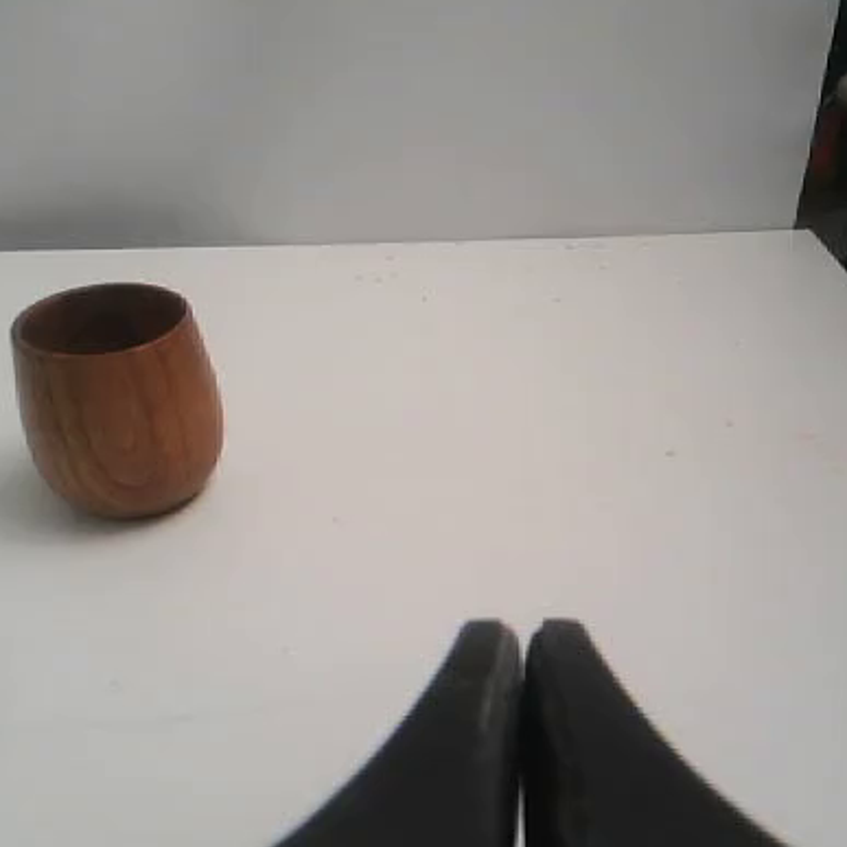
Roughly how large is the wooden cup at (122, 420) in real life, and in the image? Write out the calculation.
Physical span ~ 9.8 cm
Opposite edges: (95, 285), (141, 514)
Apparent span = sqrt((141 - 95)**2 + (514 - 285)**2) = 234 px
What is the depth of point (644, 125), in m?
0.696
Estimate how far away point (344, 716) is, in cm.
35.7
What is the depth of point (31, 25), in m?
0.645
